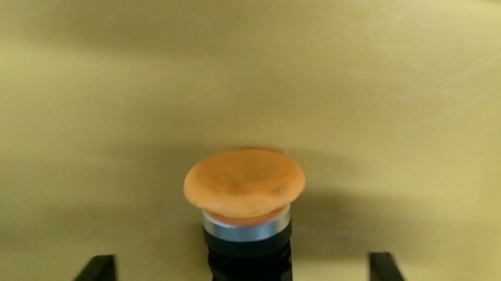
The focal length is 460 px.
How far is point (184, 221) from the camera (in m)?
0.174
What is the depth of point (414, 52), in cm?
15.4
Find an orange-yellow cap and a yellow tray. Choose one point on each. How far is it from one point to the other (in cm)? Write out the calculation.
Orange-yellow cap: pixel (242, 185), depth ≈ 14.1 cm
Yellow tray: pixel (124, 6), depth ≈ 15.2 cm
Difference in the image plane ≈ 7.0 cm
Depth difference = 15.2 − 14.1 = 1.1 cm
Straight-line distance = √(difference in the image plane² + depth difference²) = √(7.0² + 1.1²) = 7.1 cm
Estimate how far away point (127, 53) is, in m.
0.156
